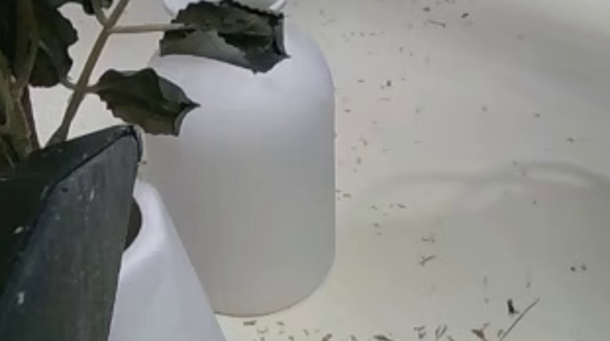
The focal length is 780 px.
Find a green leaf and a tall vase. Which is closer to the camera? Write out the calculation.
Green leaf: pixel (130, 102), depth ≈ 15.9 cm
Tall vase: pixel (248, 173), depth ≈ 28.0 cm
Comparison: 15.9 < 28.0
Closer: green leaf
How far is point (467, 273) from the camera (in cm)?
34.6
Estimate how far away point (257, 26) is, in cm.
15.7
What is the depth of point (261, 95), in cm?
26.9
